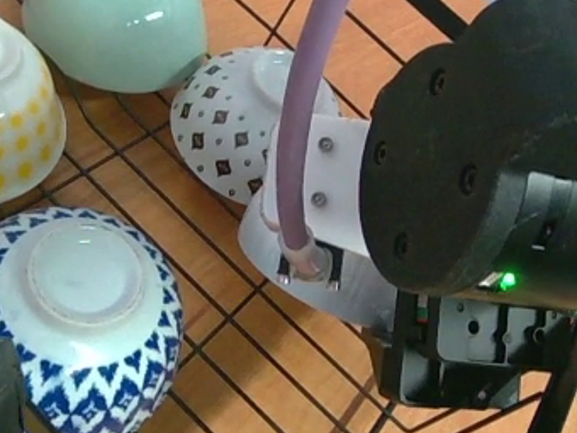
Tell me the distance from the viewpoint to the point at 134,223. 39.3 cm
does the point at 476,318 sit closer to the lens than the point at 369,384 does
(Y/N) Y
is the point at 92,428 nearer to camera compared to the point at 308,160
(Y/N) N
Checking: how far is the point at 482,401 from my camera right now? 27.1 cm
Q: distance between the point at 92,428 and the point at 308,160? 14.0 cm
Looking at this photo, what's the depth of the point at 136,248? 30.8 cm
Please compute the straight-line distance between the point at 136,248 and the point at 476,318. 15.2 cm
